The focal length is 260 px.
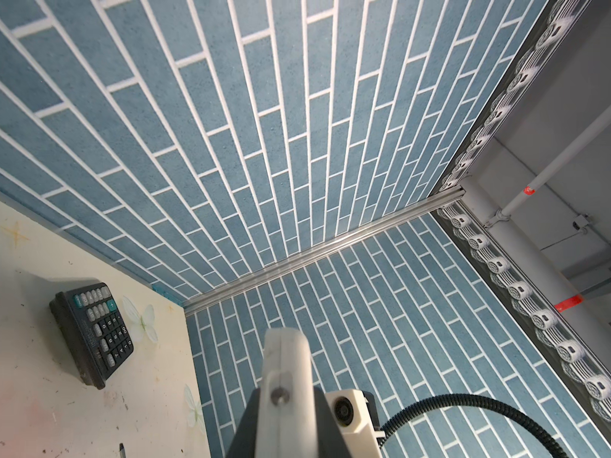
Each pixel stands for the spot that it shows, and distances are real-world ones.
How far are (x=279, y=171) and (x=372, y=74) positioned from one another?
0.210 metres

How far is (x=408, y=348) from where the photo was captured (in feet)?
2.250

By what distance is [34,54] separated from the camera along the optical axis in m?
0.244

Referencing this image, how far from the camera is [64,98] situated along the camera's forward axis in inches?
10.91

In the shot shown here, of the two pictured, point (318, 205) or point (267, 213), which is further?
point (318, 205)

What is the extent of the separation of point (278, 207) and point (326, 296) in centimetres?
31.8

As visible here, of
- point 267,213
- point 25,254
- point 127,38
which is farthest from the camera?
point 267,213

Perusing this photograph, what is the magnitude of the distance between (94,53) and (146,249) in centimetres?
33.9

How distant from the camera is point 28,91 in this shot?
259 mm

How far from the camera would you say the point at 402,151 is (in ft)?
2.028

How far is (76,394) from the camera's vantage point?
0.924 ft

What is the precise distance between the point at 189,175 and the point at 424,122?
47.8 centimetres

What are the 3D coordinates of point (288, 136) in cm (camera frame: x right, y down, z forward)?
(-3.1, -14.5, 44.8)

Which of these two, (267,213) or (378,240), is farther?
(378,240)

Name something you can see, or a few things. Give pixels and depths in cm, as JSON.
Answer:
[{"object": "black calculator", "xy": [92, 333], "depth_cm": 31.3}]

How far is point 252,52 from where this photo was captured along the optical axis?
32.9 cm

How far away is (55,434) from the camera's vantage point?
9.39 inches

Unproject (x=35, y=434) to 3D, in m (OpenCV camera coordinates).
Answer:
(-0.272, 0.192, 0.221)
